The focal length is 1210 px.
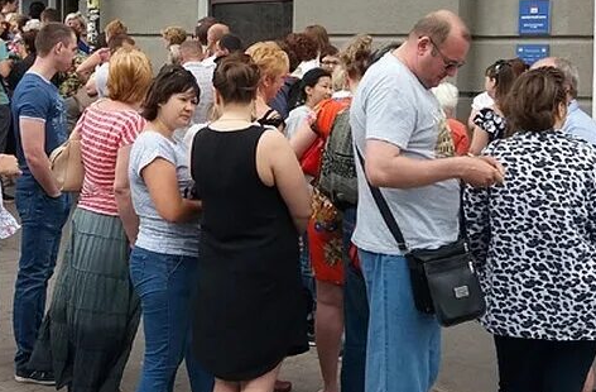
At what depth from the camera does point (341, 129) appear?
16.9 ft

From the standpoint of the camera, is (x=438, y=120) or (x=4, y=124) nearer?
(x=438, y=120)

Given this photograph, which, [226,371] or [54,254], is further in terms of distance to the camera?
[54,254]

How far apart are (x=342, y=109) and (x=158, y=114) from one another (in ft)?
3.07

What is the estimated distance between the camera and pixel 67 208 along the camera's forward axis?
20.6 feet

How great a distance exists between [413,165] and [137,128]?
153 cm

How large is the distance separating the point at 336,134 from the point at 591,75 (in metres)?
6.21

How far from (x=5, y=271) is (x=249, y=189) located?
16.4 feet

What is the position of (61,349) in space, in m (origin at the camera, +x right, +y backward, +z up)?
(-1.08, -5.47, -0.71)

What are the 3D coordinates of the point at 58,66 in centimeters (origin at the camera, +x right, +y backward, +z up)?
(-122, -607, 66)

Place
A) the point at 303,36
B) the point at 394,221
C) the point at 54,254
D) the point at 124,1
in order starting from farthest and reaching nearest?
the point at 124,1
the point at 303,36
the point at 54,254
the point at 394,221

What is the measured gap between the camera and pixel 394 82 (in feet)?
13.5

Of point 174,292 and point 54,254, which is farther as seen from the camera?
point 54,254

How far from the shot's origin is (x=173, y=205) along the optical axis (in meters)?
4.63

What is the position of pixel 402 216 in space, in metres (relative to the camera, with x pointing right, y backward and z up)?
(0.36, -4.22, -0.07)

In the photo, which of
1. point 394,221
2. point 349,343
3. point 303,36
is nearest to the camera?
point 394,221

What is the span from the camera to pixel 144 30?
15.1m

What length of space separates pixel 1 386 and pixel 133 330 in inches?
47.2

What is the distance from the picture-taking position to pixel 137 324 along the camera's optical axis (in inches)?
209

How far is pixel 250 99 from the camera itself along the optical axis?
441 cm

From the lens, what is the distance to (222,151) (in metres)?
4.31

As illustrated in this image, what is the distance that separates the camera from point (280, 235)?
4.34 metres

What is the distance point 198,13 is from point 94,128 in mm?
9363
